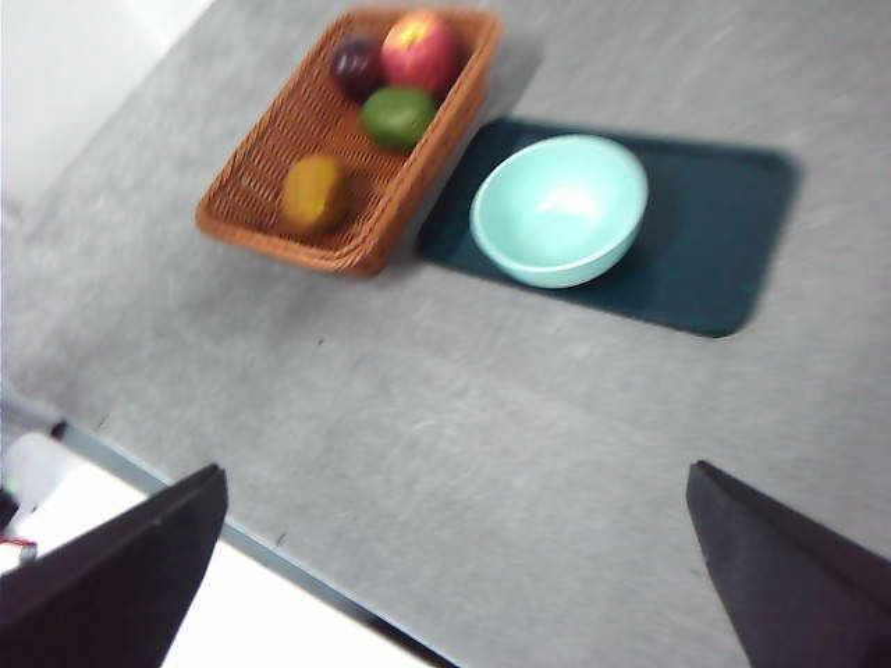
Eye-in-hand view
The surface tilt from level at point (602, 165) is 63°.
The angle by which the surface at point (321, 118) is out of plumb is 21°.
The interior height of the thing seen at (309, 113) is 5 cm.
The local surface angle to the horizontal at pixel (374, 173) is 2°.
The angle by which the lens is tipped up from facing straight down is 34°.
